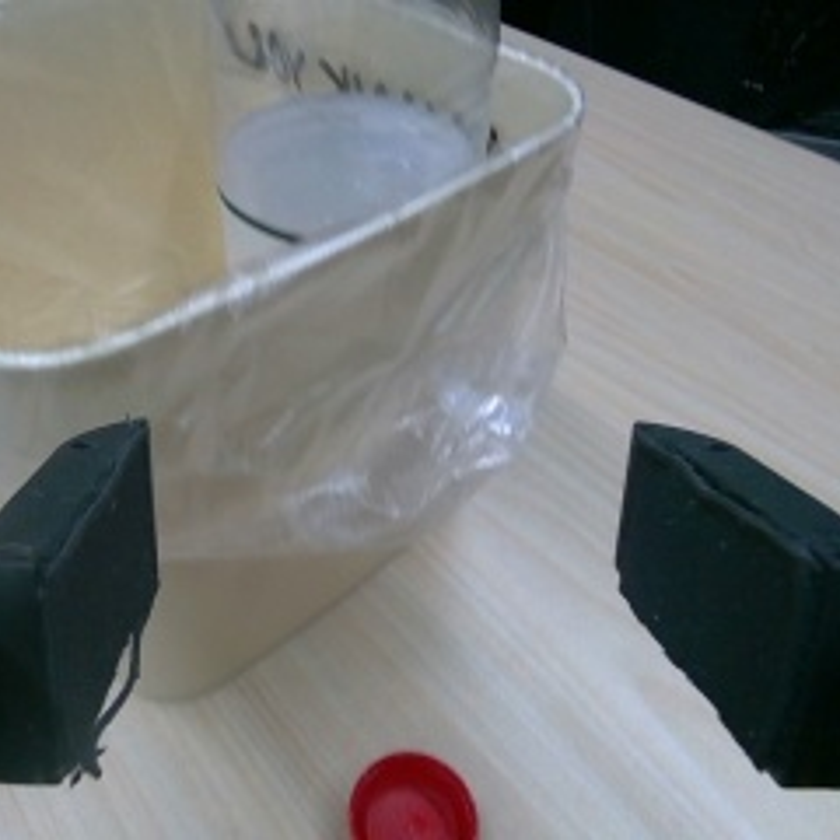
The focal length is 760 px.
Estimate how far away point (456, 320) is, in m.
0.17
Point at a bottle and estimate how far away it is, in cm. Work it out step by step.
Location: (351, 120)
Edges: (218, 131), (488, 131)
Span in the image = 488 - 218 = 270 px
Actual span ~ 5.6 cm
Distance from the camera = focal length * actual span / span in the image = 760 * 5.6 / 270 = 15.8 cm
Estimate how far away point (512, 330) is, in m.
0.19
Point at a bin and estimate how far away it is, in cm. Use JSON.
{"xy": [15, 229], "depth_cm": 25.4}
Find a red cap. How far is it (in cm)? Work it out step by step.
Location: (414, 799)
Edges: (351, 796), (470, 796)
Span in the image = 470 - 351 = 119 px
Actual span ~ 3.1 cm
Distance from the camera = focal length * actual span / span in the image = 760 * 3.1 / 119 = 19.8 cm
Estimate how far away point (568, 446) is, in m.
0.29
